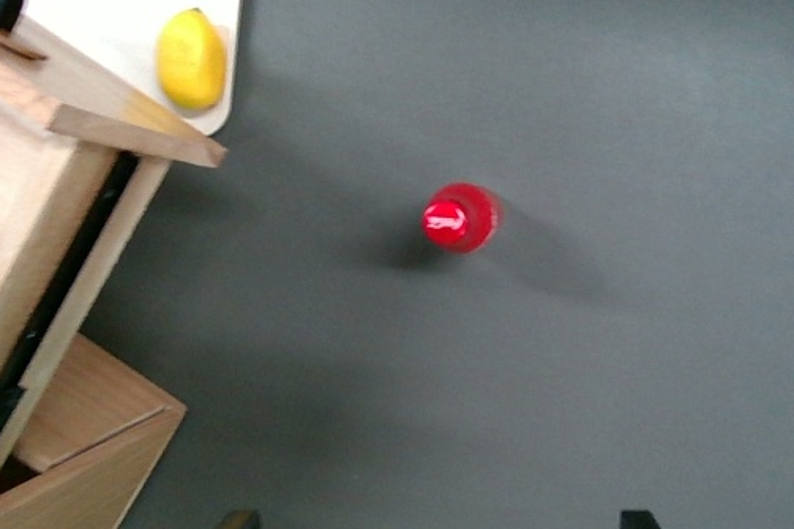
**Question:** Before I do anything, I need to know how wide the lemon is. Spell it out.
**Answer:** Six centimetres.

**Question:** Which is more close to camera, the small red bottle or the lemon?
**Answer:** The small red bottle.

**Question:** How much length does the lemon have? Spell it out.
**Answer:** Eight centimetres.

